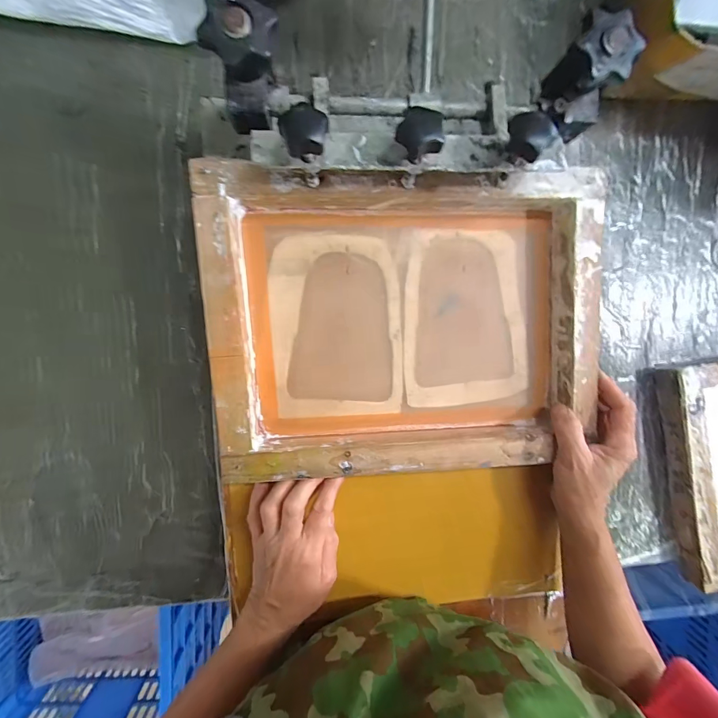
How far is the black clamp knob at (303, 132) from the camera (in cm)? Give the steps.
Opposite edges: (304, 101), (304, 162)
Actual size ≈ 4.2 cm
Size in the image = 162 − 101 = 61 px
Focal length ≈ 350 px
Depth = focal length × actual size ÷ size in the image = 350 × 4.2 ÷ 61 = 24.1 cm
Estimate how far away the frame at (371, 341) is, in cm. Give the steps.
Opposite edges: (202, 305), (602, 305)
Actual size ≈ 36.8 cm
Size in the image = 602 − 202 = 400 px
Depth = focal length × actual size ÷ size in the image = 350 × 36.8 ÷ 400 = 32.2 cm
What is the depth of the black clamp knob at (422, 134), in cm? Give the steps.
Opposite edges: (416, 105), (416, 164)
Actual size ≈ 4.2 cm
Size in the image = 164 − 105 = 59 px
Depth = focal length × actual size ÷ size in the image = 350 × 4.2 ÷ 59 = 24.9 cm
